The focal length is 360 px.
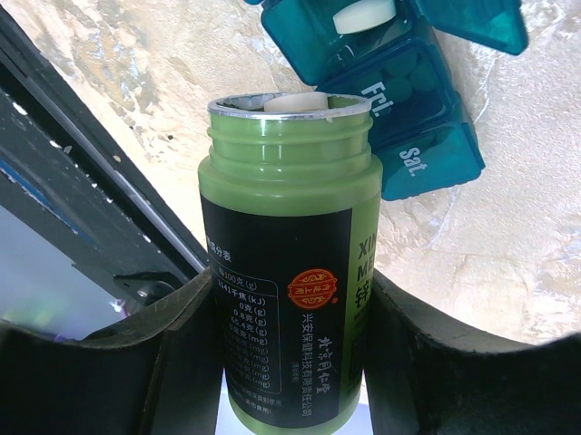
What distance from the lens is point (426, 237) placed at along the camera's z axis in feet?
0.634

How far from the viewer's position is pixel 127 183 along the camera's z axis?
0.781 ft

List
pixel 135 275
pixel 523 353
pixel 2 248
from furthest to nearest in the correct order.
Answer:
pixel 2 248 → pixel 135 275 → pixel 523 353

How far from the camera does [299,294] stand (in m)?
0.090

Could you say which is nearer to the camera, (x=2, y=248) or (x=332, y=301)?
(x=332, y=301)

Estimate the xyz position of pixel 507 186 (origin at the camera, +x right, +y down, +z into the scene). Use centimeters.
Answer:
(9.1, -1.6, 15.4)

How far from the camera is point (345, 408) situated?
0.368 ft

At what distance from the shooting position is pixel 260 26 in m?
0.127

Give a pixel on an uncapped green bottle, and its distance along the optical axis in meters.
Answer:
(290, 273), 0.088 meters

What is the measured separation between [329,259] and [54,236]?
299 mm

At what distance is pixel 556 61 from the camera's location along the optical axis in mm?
112

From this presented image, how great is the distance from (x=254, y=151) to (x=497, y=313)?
222 mm

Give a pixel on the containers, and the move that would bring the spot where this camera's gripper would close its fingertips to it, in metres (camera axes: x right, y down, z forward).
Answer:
(413,101), offset (0.037, -0.056, -0.039)

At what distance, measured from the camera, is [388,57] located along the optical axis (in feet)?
0.334

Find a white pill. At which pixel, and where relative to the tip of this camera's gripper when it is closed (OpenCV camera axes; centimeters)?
(363, 14), offset (2.1, -8.1, -4.3)

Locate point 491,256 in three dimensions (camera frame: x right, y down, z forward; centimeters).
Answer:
(10.5, 1.8, 19.2)

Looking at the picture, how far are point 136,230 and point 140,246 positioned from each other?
0.022 metres

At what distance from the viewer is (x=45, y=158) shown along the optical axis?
219 millimetres

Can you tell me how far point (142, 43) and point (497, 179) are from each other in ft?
0.522

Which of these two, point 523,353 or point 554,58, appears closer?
point 523,353
